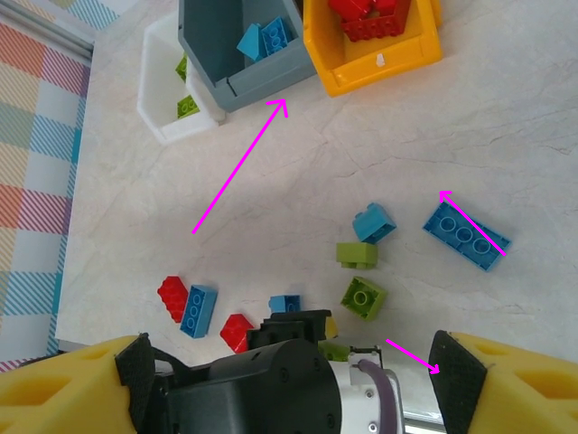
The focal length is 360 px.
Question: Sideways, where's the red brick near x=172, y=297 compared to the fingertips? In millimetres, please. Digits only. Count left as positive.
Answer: 163

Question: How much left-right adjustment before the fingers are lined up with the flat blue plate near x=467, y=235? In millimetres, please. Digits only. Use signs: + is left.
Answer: -153

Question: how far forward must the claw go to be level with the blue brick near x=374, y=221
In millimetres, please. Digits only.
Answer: 236

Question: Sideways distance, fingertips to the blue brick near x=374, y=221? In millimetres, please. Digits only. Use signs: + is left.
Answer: -83

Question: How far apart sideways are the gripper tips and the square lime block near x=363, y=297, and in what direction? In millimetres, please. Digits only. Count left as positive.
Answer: -75

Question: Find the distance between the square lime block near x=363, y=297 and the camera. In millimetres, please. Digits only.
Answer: 350

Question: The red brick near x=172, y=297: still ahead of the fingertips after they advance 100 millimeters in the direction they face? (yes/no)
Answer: yes

